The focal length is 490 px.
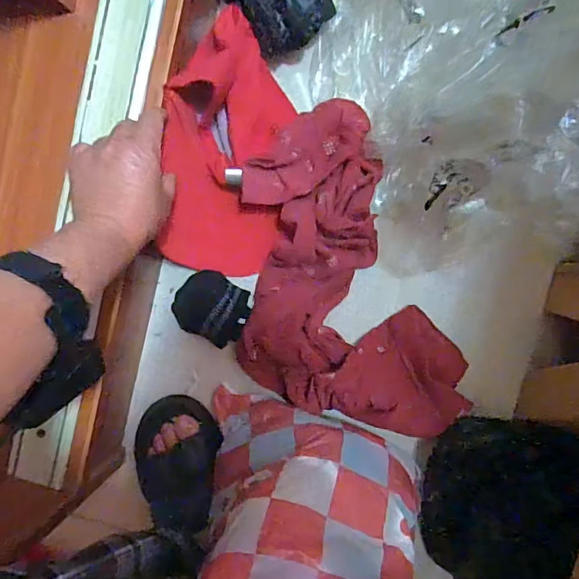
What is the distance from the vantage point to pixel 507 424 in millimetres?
493

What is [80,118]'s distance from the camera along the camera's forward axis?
1.499 ft

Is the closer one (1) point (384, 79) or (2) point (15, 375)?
(2) point (15, 375)

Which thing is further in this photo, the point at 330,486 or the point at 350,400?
the point at 350,400

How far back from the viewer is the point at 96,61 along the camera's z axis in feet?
1.478

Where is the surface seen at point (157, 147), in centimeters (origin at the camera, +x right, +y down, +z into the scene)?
(-10.8, -11.6, 40.2)

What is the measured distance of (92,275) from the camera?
1.089 ft

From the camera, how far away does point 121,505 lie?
56.8 centimetres

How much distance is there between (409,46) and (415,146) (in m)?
0.141

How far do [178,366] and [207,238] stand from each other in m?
0.156

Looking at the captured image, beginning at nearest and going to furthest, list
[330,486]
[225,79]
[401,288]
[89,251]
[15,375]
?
[15,375], [89,251], [330,486], [225,79], [401,288]

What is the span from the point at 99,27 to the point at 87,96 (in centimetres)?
6.2

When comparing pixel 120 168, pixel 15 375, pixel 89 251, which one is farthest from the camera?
pixel 120 168

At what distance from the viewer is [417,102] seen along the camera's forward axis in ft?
1.466

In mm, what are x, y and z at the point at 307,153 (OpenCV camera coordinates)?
(18, -139, 502)

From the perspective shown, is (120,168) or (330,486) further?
(330,486)

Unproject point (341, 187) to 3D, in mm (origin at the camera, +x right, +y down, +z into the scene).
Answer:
(51, -100, 480)

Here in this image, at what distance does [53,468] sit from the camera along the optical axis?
1.588 ft

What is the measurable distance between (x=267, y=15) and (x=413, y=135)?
19.4cm

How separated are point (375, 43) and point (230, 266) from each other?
28.2cm

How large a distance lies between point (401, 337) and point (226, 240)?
0.217 meters

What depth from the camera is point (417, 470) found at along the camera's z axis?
1.712 ft

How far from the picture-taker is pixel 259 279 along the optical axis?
54.5 centimetres
